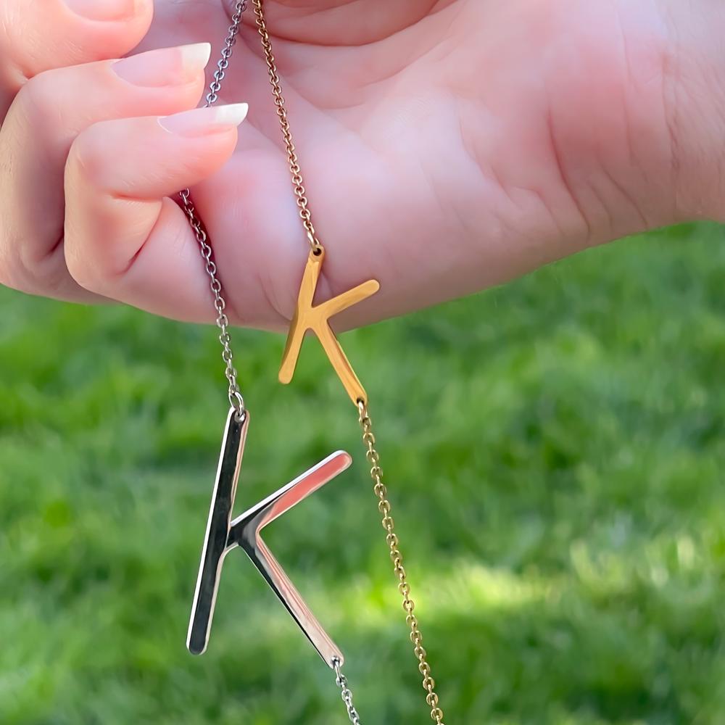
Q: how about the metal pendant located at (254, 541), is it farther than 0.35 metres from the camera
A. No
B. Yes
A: A
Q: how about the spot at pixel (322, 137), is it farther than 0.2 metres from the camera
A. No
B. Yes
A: B
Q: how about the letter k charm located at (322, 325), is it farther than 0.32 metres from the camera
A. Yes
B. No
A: B
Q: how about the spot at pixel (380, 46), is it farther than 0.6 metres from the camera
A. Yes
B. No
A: B
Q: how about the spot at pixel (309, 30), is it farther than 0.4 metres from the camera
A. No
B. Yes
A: A
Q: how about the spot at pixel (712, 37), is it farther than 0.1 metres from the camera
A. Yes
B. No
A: A
